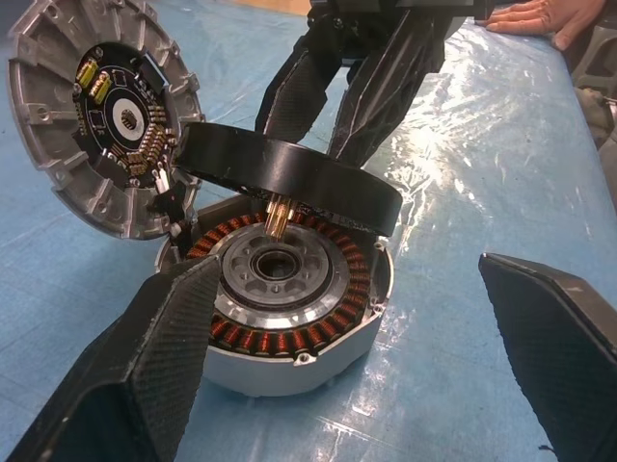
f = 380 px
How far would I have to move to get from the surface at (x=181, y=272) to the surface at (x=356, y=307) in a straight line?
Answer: Measured in 3D, the distance from the surface at (x=181, y=272) to the surface at (x=356, y=307) is 78 mm.
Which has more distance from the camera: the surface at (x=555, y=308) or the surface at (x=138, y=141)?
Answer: For the surface at (x=138, y=141) versus the surface at (x=555, y=308), the deeper object is the surface at (x=138, y=141).
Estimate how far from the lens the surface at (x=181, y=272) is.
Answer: The range from the camera to the surface at (x=181, y=272) is 82 mm.
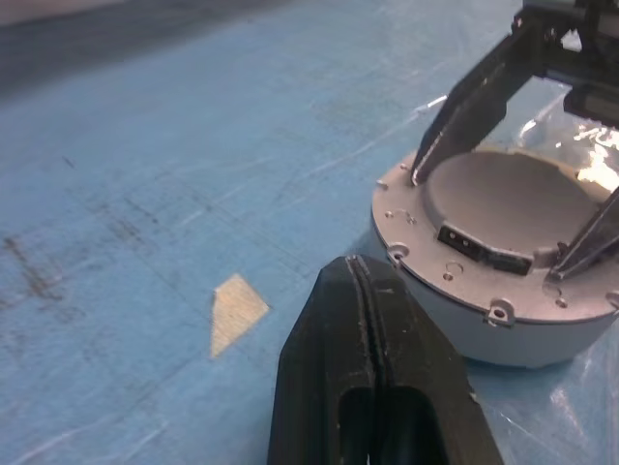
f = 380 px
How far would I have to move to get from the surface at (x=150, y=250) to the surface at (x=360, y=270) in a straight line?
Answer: Measured in 3D, the distance from the surface at (x=150, y=250) to the surface at (x=360, y=270) is 127 mm.
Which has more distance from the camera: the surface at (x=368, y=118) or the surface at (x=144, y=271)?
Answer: For the surface at (x=144, y=271) versus the surface at (x=368, y=118), the deeper object is the surface at (x=368, y=118).
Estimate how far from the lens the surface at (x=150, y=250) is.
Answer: The range from the camera to the surface at (x=150, y=250) is 179 mm.
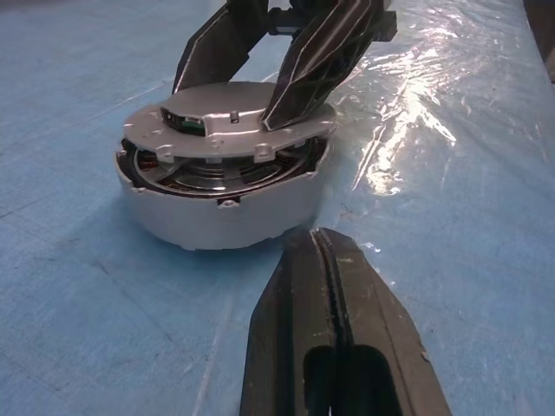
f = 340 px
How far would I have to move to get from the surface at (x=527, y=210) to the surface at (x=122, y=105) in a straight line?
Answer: Measured in 3D, the distance from the surface at (x=527, y=210) to the surface at (x=122, y=105) is 264 mm.
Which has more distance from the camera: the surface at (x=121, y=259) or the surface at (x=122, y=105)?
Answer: For the surface at (x=122, y=105) versus the surface at (x=121, y=259), the deeper object is the surface at (x=122, y=105).
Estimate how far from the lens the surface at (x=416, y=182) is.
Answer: The range from the camera to the surface at (x=416, y=182) is 198 mm.
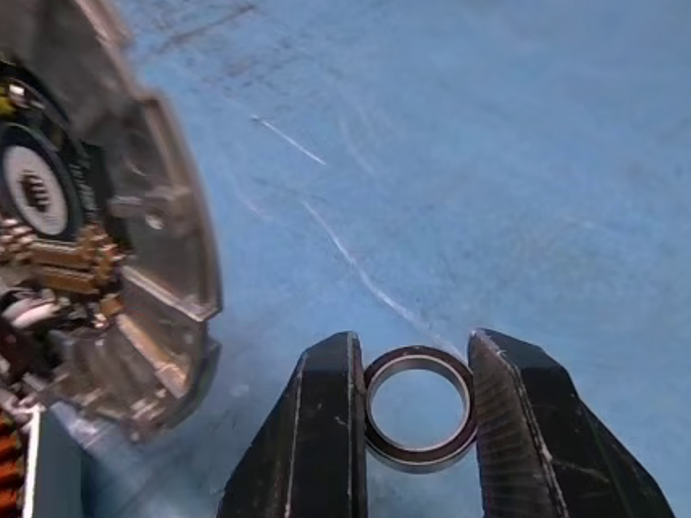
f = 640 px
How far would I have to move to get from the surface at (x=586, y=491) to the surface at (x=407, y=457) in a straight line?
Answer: Measured in 3D, the distance from the surface at (x=586, y=491) to the surface at (x=407, y=457) is 40 mm.
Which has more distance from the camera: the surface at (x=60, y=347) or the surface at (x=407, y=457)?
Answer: For the surface at (x=407, y=457) versus the surface at (x=60, y=347), the deeper object is the surface at (x=60, y=347).
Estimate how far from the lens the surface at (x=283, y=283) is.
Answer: The range from the camera to the surface at (x=283, y=283) is 192 mm.
